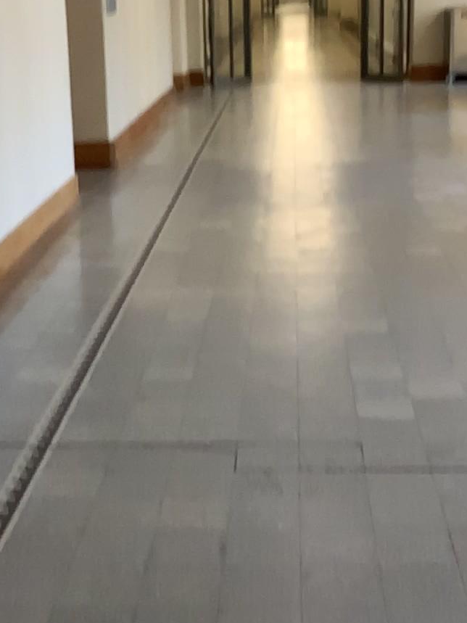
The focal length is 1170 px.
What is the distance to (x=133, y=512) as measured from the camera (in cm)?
337

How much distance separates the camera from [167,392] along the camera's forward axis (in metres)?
4.32

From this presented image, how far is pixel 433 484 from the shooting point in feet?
11.5

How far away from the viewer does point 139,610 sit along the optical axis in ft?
9.38

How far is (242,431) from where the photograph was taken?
3.95 metres

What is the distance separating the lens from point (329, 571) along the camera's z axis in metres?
3.01
